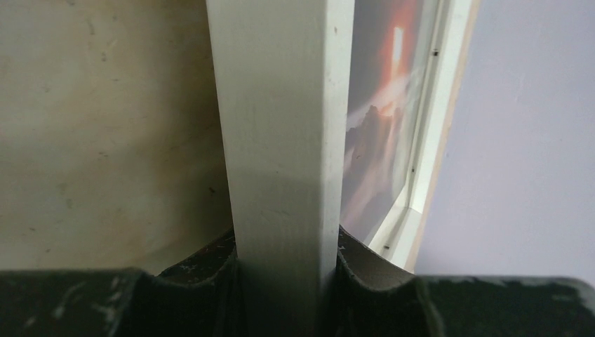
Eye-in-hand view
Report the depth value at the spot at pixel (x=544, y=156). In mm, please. 493mm
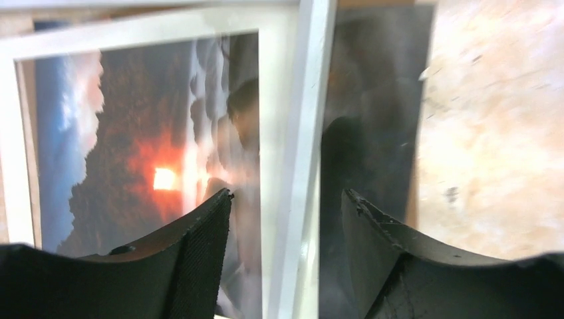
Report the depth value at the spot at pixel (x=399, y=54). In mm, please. 200mm
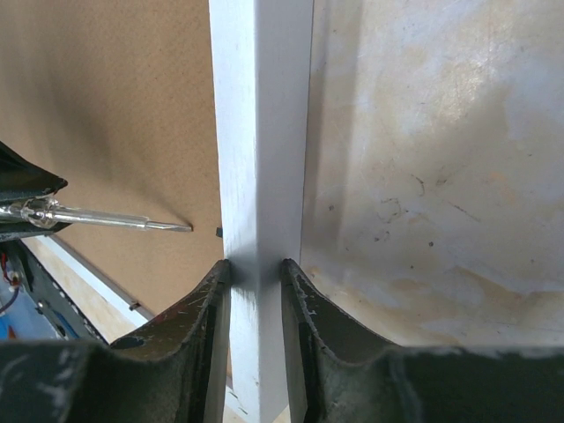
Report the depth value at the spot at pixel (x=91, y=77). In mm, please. 218mm
